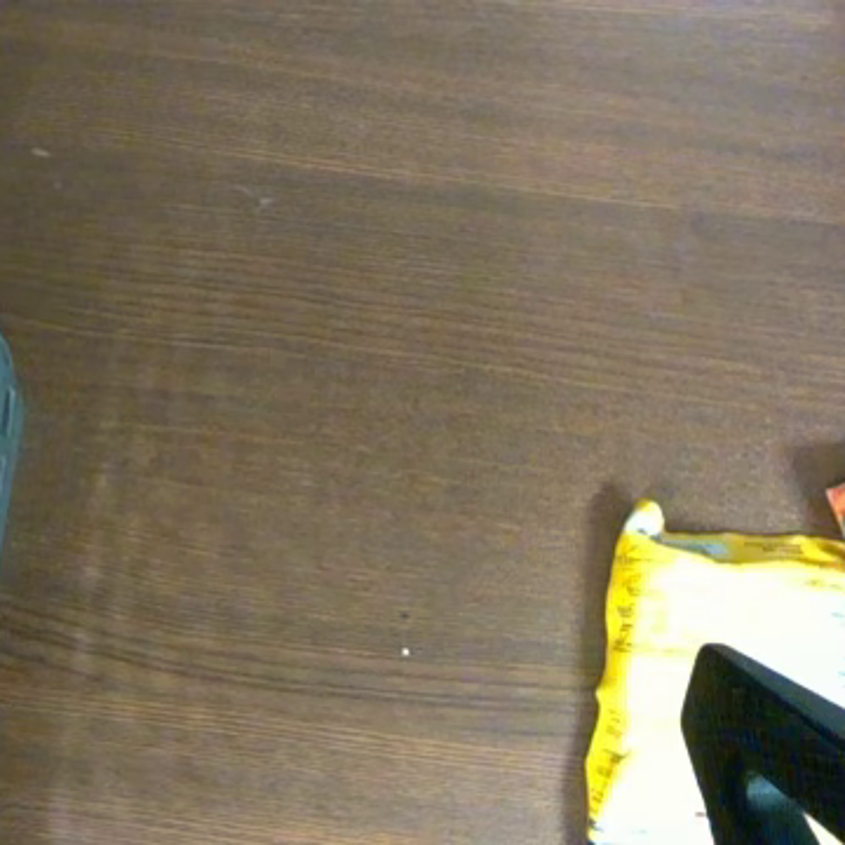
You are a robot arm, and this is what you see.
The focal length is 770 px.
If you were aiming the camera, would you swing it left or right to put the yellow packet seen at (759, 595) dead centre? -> right
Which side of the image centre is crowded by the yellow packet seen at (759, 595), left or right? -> right
